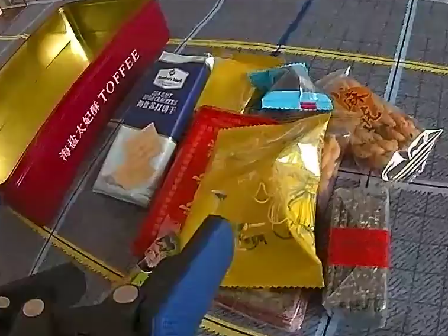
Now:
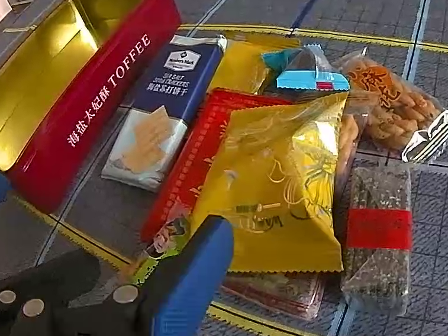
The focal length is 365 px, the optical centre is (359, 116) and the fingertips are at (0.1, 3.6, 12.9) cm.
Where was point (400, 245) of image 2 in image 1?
[378, 262]
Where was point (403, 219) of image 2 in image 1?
[381, 238]
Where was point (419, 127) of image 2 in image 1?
[399, 147]
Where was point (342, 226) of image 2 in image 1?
[323, 244]
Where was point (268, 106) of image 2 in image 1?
[254, 125]
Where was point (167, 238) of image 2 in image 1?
[157, 254]
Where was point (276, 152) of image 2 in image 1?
[260, 174]
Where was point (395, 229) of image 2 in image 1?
[373, 247]
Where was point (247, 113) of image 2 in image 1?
[234, 132]
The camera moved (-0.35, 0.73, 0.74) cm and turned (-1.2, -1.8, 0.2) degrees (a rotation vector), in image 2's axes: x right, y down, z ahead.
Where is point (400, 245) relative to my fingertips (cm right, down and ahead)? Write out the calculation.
Match in image 1: (378, 262)
Lens distortion: too large to triangulate
Estimated depth ≈ 13.7 cm
Right of the camera ≈ 1.6 cm
Down from the camera ≈ 5.1 cm
From the fingertips = (right, down, depth) - fingertips = (1.6, 5.1, 13.7) - (0.1, 3.6, 12.9) = (1.5, 1.5, 0.8) cm
Is that point where the fingertips would close? maybe
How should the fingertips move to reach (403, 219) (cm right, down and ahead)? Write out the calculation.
Match in image 1: (381, 238)
Lens distortion: too large to triangulate
Estimated depth ≈ 14.5 cm
Right of the camera = (x - centre x) × depth / focal length = (403 - 359) × 14.5 / 365 = 1.7 cm
Down from the camera = (y - centre y) × depth / focal length = (219 - 116) × 14.5 / 365 = 4.1 cm
From the fingertips = (right, down, depth) - fingertips = (1.7, 4.1, 14.5) - (0.1, 3.6, 12.9) = (1.6, 0.5, 1.6) cm
Is that point where the fingertips would close? maybe
